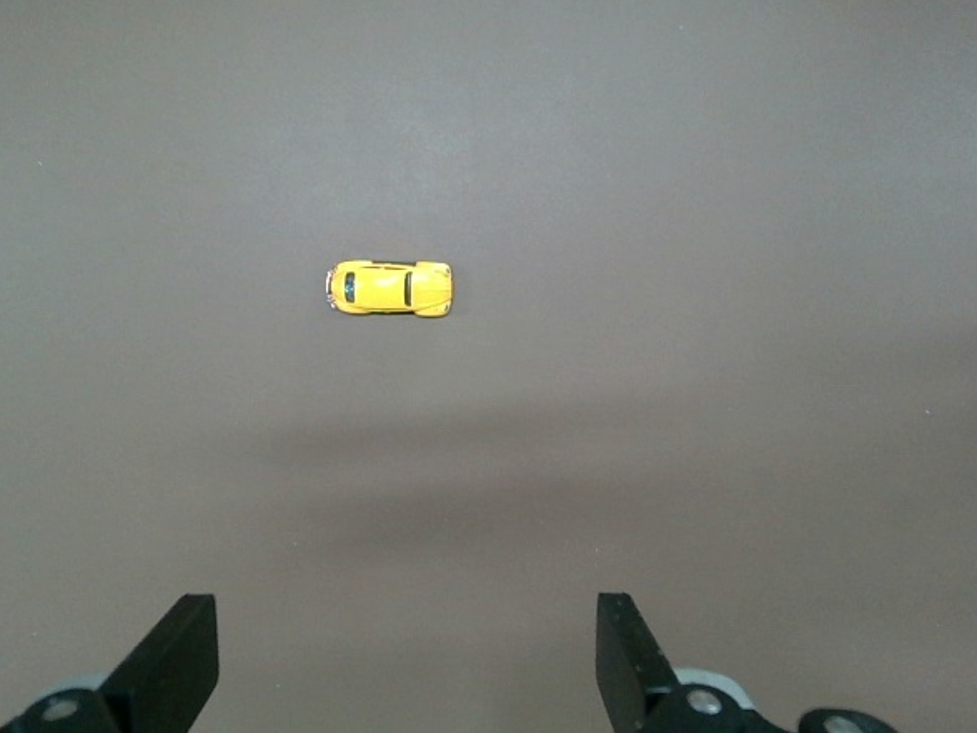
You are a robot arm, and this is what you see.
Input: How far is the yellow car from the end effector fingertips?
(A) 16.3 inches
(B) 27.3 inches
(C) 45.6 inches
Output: A
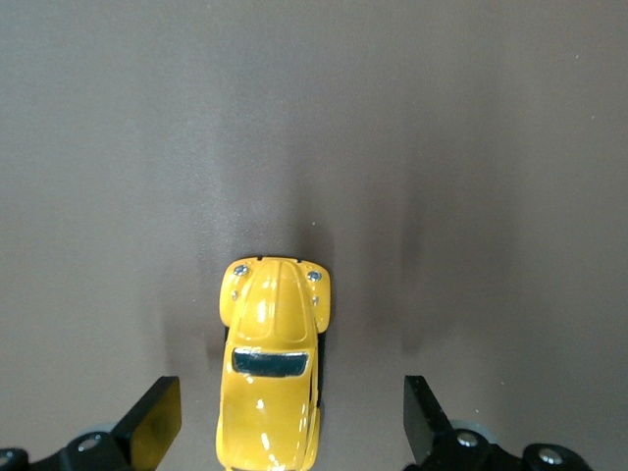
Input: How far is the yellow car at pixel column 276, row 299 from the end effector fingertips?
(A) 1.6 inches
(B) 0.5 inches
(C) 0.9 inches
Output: A
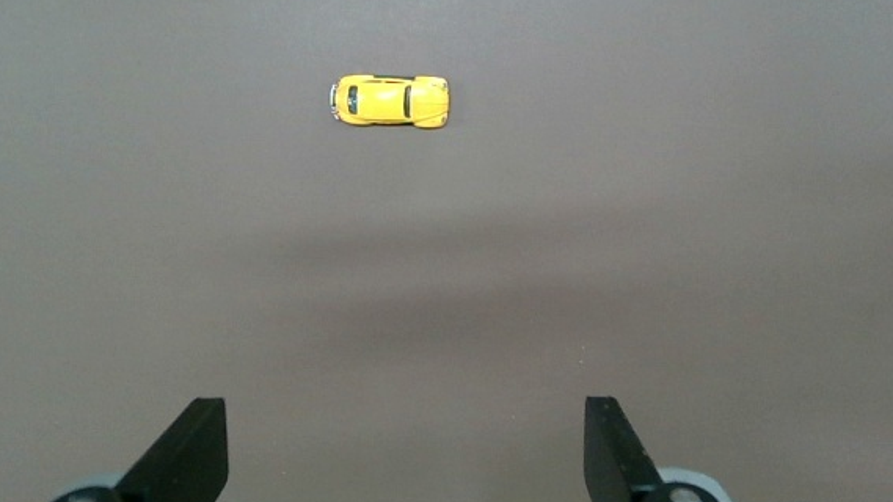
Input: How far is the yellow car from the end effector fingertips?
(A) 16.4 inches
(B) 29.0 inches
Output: A
